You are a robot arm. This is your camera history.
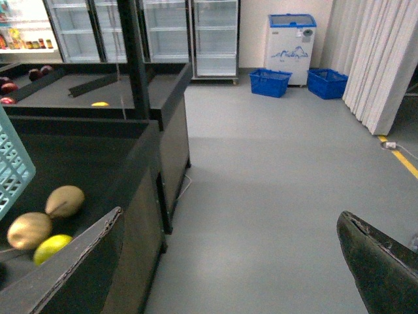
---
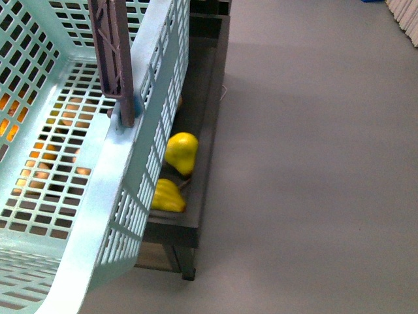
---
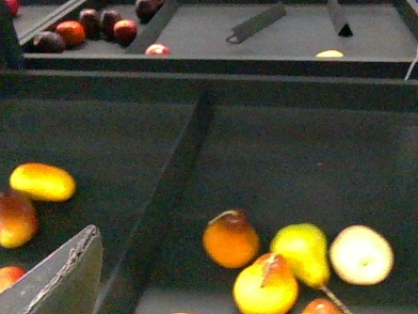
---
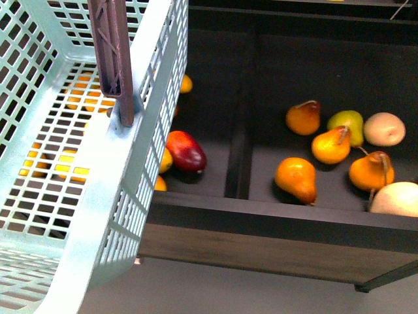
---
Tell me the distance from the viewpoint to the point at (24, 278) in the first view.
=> About 0.065 meters
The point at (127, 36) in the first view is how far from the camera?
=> About 0.812 meters
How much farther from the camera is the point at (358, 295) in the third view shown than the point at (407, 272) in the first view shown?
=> 0.471 meters
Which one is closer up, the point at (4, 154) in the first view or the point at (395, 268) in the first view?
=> The point at (395, 268) in the first view
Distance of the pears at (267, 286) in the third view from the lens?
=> About 0.506 meters
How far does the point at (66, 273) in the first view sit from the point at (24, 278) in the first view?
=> About 0.010 meters
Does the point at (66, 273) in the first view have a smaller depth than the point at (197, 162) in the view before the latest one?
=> Yes
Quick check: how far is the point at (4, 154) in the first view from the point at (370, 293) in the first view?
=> About 0.539 meters
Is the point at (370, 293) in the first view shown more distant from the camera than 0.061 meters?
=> Yes
